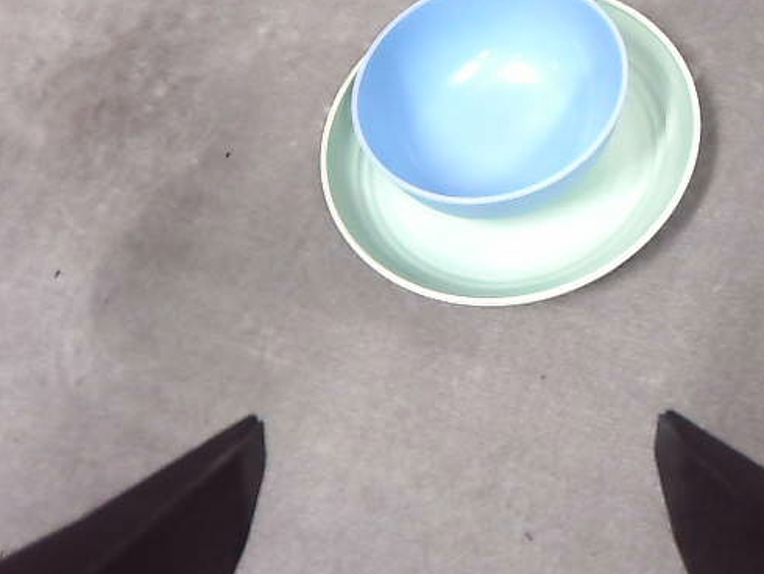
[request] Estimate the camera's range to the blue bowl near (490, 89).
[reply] 16.2 inches.
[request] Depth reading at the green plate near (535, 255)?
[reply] 14.1 inches.
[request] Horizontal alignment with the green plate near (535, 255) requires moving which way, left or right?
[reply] Right.
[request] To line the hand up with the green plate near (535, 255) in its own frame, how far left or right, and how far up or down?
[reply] Right: 1.5 inches / down: 2.0 inches.
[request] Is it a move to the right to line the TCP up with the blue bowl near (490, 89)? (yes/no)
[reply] Yes.
